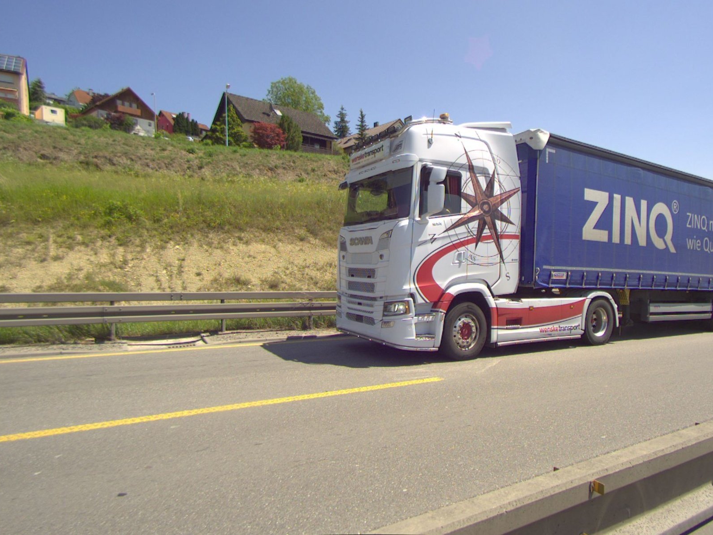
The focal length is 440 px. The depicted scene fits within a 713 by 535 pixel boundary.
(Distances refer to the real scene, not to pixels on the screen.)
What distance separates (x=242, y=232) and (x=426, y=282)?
10.3 m

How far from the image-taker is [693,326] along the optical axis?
1199 centimetres

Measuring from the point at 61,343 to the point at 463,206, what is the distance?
23.4ft

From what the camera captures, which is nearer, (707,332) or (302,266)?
(707,332)

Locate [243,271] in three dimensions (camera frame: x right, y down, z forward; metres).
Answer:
(-3.59, 0.13, 14.16)

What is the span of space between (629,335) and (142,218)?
14570 millimetres

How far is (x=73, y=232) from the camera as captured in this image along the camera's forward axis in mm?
13230

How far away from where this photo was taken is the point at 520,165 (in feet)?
26.3

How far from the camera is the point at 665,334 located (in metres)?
10.2

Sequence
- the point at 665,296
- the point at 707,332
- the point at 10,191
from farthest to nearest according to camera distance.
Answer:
the point at 10,191 > the point at 665,296 > the point at 707,332

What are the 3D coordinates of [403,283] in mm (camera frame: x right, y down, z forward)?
(827, 270, 7594)

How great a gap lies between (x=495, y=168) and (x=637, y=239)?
4606 mm

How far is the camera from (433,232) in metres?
7.10

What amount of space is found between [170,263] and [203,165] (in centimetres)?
2144

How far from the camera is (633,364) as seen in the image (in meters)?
6.91

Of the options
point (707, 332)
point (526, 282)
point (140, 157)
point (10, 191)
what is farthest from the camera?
point (140, 157)

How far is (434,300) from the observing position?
7195mm

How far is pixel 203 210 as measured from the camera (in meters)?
16.0

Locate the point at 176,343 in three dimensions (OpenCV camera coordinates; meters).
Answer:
(-3.39, 1.39, 8.44)

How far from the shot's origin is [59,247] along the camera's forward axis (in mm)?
12631

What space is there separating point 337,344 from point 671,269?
8642mm

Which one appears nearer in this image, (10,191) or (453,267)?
(453,267)

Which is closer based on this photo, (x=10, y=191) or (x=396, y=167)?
(x=396, y=167)
